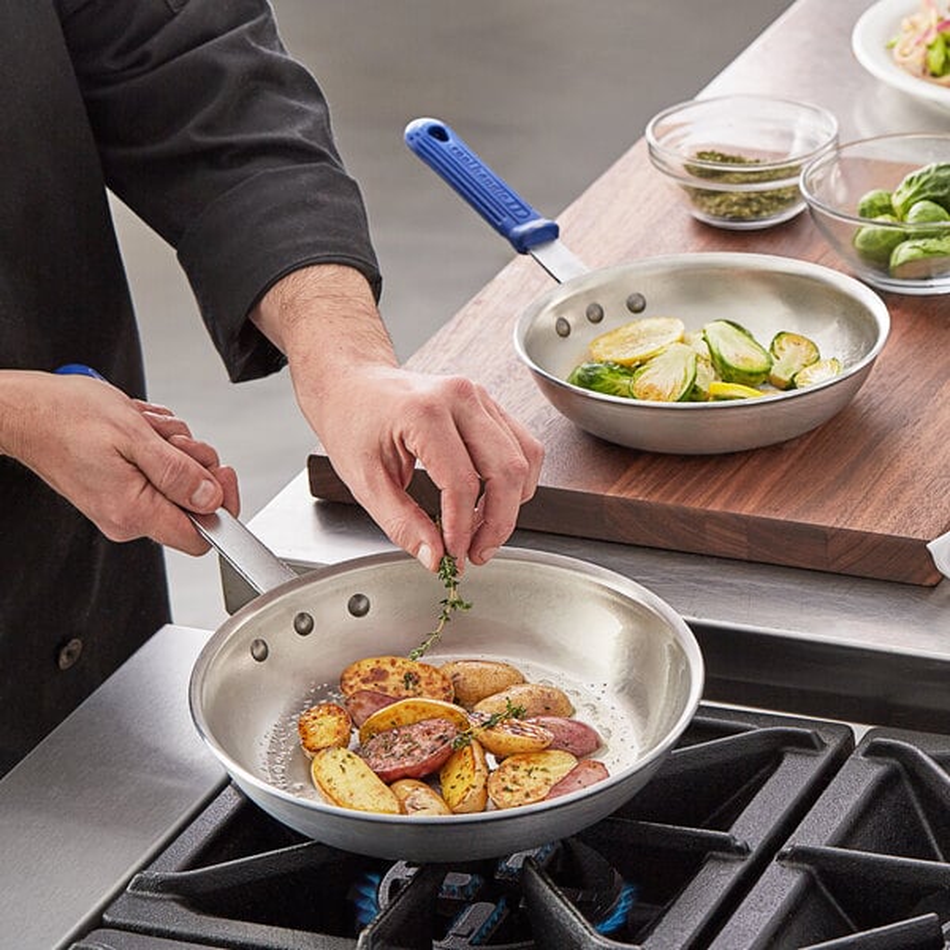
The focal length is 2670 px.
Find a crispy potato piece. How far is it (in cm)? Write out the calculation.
Pixel: (410, 716)
Edge pixels: (360, 727), (463, 710)
Span in pixels = sqrt((463 - 360)^2 + (727 - 710)^2) = 104 px
Real span: about 4.9 cm
Depth = focal length * real span / span in pixels = 2670 * 4.9 / 104 = 125.8 cm
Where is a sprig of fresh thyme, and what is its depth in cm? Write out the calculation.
Pixel: (445, 602)
Edge pixels: (420, 659), (455, 559)
Span in pixels = sqrt((455 - 420)^2 + (659 - 559)^2) = 106 px
Real span: about 5.2 cm
Depth = focal length * real span / span in pixels = 2670 * 5.2 / 106 = 131.0 cm
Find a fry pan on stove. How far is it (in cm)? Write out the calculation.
Pixel: (395, 618)
Edge pixels: (195, 680), (699, 684)
Span in pixels = sqrt((699 - 195)^2 + (684 - 680)^2) = 504 px
Real span: about 24.9 cm
Depth = focal length * real span / span in pixels = 2670 * 24.9 / 504 = 131.9 cm
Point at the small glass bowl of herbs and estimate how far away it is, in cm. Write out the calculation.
Pixel: (740, 155)
Edge pixels: (651, 159), (835, 144)
Span in pixels = sqrt((835 - 651)^2 + (159 - 144)^2) = 185 px
Real span: about 13.3 cm
Depth = focal length * real span / span in pixels = 2670 * 13.3 / 185 = 192.0 cm
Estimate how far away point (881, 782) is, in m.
1.241
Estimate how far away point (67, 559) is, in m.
1.643
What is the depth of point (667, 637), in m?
1.286
